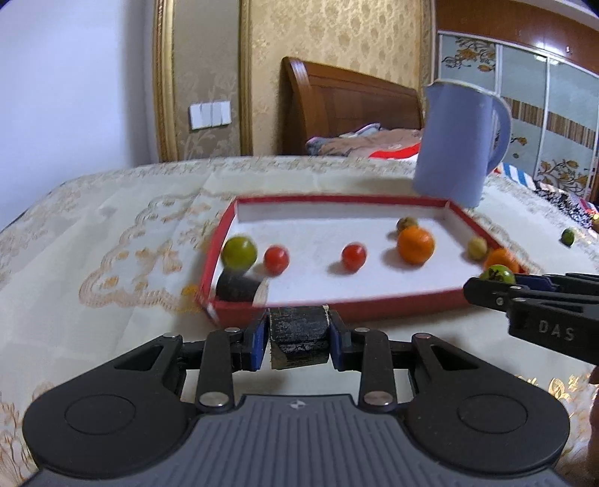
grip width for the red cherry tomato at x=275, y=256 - 2.5 centimetres.
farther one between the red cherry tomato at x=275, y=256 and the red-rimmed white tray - The red-rimmed white tray.
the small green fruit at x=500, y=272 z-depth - 16.2 centimetres.
